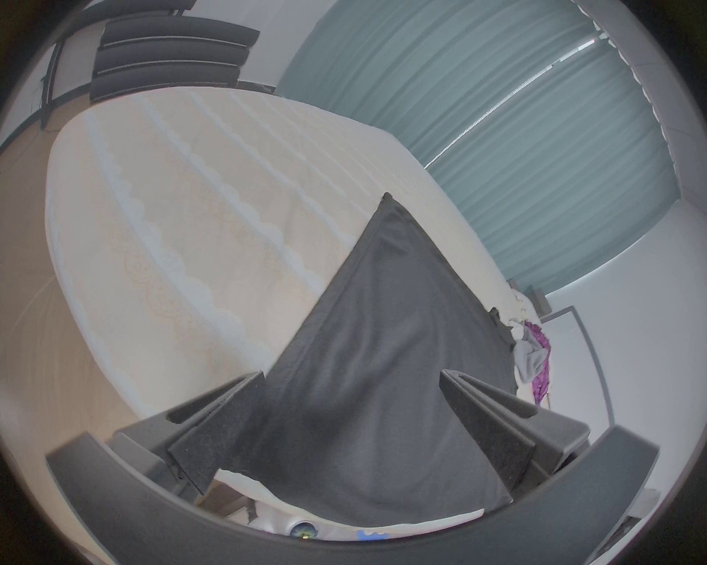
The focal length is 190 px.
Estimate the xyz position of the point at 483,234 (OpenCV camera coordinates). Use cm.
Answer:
(114.5, -42.2, 145.1)

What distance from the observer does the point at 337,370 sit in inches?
5.39

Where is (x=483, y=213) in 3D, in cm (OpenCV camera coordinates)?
(108.7, -57.8, 135.4)

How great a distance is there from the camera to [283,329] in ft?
0.43

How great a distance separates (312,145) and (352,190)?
0.12 meters

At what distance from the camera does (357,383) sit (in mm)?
140

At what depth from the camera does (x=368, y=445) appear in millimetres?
119

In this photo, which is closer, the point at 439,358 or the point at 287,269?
the point at 287,269

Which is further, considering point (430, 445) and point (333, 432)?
point (430, 445)

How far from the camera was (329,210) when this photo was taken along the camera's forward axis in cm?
22.4

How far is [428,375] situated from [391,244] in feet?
0.59

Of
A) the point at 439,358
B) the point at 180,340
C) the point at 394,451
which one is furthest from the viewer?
the point at 439,358

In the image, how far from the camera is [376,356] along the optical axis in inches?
6.50

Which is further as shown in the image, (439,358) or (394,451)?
(439,358)

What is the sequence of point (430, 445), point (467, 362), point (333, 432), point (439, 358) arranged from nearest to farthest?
1. point (333, 432)
2. point (430, 445)
3. point (439, 358)
4. point (467, 362)

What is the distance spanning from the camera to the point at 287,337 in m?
0.13

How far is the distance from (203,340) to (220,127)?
259 mm

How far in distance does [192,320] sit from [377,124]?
1814 mm

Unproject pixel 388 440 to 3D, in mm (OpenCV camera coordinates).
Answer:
(29, 132, 130)

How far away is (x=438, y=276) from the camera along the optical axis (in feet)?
1.06

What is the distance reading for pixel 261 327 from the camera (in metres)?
0.12

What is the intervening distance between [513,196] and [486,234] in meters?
0.40

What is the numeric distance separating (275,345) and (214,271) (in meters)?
0.07
